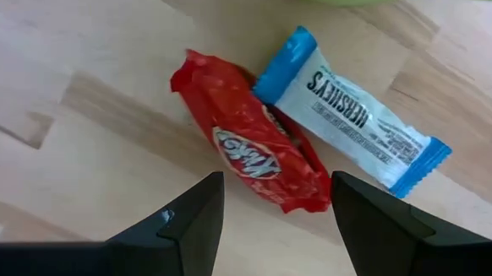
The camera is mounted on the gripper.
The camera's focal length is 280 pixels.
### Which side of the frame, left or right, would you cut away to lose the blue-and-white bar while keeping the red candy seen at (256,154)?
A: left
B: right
B

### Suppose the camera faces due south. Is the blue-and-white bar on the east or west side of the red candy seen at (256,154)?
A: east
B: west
B

